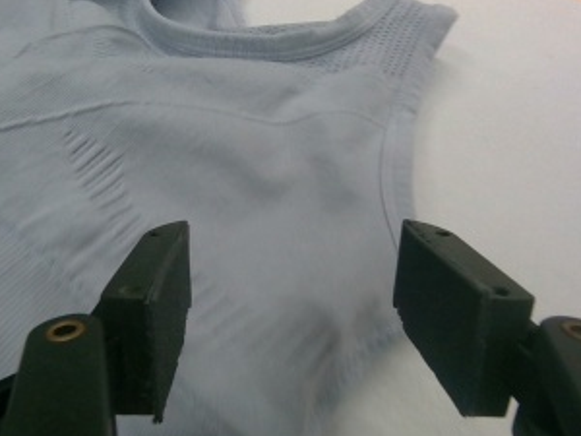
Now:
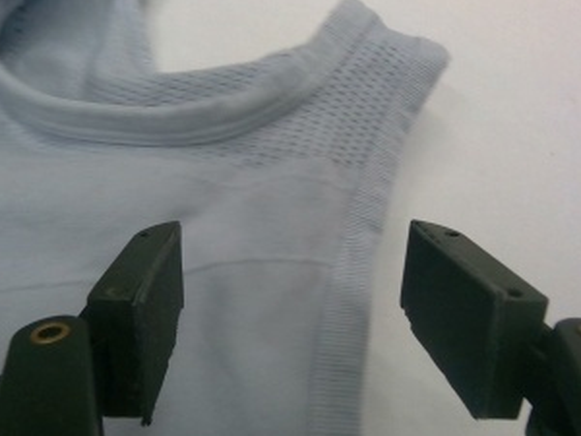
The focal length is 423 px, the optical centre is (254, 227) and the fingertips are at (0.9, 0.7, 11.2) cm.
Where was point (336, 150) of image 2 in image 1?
[384, 64]
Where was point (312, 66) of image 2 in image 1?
[368, 14]
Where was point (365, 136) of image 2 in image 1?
[402, 59]
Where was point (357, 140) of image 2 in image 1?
[397, 61]
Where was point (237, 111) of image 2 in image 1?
[322, 37]
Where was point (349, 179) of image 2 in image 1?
[394, 83]
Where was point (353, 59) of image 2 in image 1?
[393, 12]
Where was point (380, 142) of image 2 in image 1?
[413, 63]
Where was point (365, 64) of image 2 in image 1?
[401, 16]
